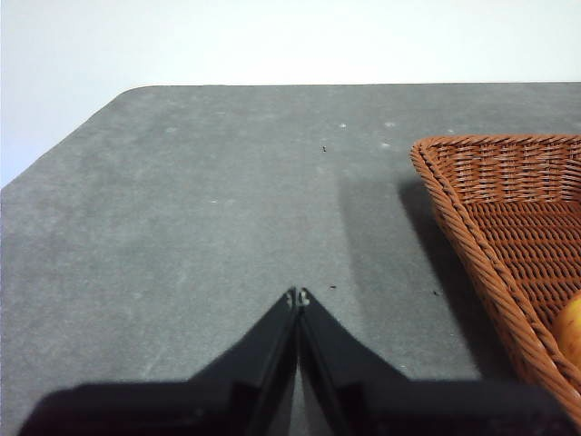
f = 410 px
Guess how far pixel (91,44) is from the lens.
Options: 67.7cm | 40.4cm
67.7cm
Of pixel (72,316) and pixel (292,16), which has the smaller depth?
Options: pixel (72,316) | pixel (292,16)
pixel (72,316)
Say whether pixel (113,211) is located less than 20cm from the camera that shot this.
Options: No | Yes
No
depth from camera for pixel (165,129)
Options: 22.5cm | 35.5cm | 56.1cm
56.1cm
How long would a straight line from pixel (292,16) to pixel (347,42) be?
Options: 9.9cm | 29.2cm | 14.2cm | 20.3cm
9.9cm
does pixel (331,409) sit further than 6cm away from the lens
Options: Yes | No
Yes
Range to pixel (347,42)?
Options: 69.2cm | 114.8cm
69.2cm
